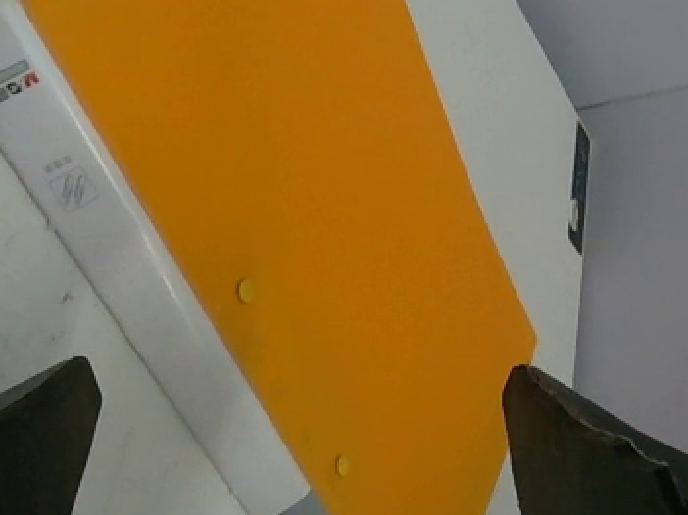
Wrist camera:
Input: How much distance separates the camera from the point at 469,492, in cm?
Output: Roughly 38.5 centimetres
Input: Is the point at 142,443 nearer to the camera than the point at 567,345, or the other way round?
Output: The point at 142,443
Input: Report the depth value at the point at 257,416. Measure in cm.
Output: Roughly 25.7 centimetres
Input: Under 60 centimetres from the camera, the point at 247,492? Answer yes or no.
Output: Yes
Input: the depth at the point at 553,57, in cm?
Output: Roughly 62.8 centimetres
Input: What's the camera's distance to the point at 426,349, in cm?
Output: Roughly 36.6 centimetres
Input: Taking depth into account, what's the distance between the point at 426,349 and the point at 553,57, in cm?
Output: Roughly 35.7 centimetres
